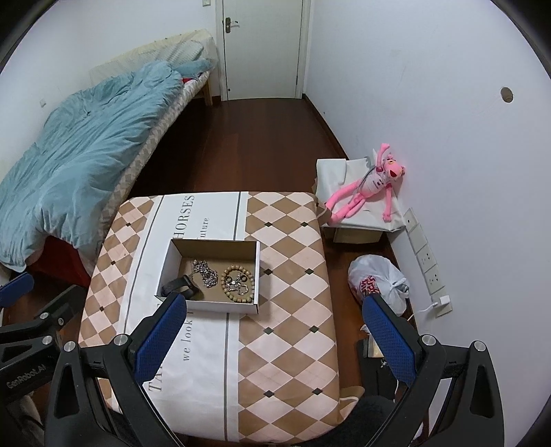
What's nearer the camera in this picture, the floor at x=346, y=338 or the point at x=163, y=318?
point at x=163, y=318
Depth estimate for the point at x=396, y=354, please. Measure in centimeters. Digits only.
6.7
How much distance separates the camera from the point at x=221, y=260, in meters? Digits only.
0.439
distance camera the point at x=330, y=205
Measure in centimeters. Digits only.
86.2
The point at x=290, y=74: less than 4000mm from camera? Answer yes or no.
Yes.
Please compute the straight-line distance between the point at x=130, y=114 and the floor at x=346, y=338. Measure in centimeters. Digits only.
134.0
